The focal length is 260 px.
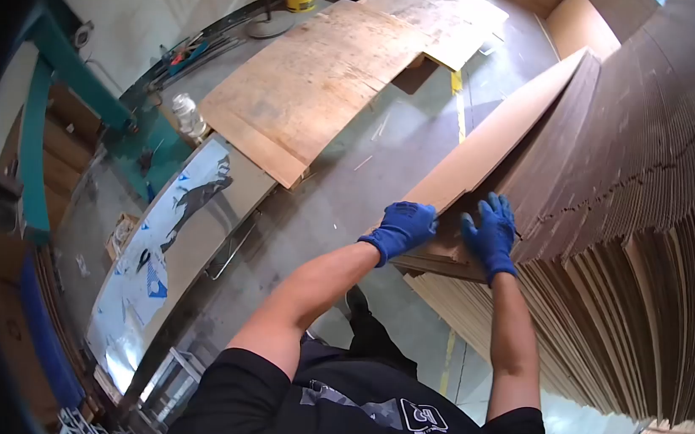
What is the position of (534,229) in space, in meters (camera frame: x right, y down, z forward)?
(0.397, 0.030, 0.449)

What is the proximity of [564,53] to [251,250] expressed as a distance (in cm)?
392.2

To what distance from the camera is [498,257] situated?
0.397m

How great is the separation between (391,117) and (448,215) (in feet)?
3.328

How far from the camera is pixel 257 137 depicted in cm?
117.7

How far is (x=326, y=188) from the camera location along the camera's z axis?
1.381 meters

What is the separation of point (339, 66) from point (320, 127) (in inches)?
17.69

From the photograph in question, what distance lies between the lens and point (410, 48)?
4.408ft

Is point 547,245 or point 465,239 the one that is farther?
point 465,239

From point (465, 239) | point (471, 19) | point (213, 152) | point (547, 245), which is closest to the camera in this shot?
point (547, 245)

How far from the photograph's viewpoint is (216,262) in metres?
1.227

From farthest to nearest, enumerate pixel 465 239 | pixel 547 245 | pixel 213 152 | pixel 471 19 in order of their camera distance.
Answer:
pixel 471 19 > pixel 213 152 > pixel 465 239 > pixel 547 245

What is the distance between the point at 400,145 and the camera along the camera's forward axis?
1.449m

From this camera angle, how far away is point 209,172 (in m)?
1.166

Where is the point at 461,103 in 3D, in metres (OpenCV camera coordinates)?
(0.768, -0.786, 1.541)

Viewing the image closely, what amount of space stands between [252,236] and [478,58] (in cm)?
203.0

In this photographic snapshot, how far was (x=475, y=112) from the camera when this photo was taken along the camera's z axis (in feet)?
5.095

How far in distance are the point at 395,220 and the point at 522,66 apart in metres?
2.616

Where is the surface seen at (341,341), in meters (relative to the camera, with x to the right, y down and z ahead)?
(-0.034, 0.540, 1.033)

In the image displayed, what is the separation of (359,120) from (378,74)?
305 millimetres

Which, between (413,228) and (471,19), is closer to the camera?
(413,228)

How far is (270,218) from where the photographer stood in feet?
4.284
